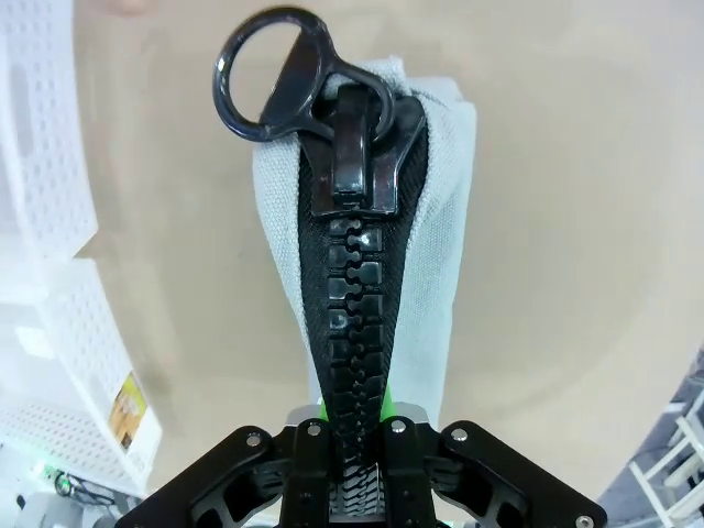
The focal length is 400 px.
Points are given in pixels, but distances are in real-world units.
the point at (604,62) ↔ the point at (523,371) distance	21 centimetres
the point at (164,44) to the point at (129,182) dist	9 centimetres
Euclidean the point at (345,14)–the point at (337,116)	12 centimetres
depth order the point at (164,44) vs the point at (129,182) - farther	the point at (129,182)
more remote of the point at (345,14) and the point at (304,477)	the point at (345,14)
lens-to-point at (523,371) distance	27 centimetres
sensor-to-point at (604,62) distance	17 centimetres
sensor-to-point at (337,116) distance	9 centimetres
